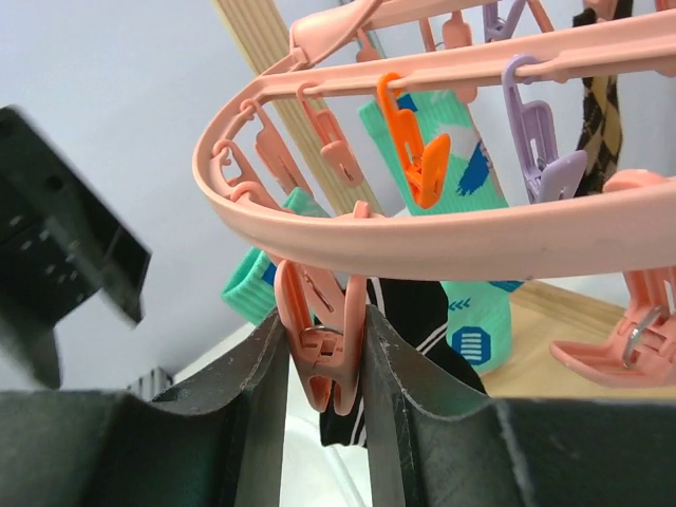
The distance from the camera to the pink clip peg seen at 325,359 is 136 millimeters.
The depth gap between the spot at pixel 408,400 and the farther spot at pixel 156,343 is 804 millimeters.
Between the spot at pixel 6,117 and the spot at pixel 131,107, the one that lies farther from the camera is the spot at pixel 131,107.
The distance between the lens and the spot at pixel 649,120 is 413 millimeters.
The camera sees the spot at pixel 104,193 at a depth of 717 millimeters.
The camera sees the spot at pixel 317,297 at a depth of 137 millimeters.
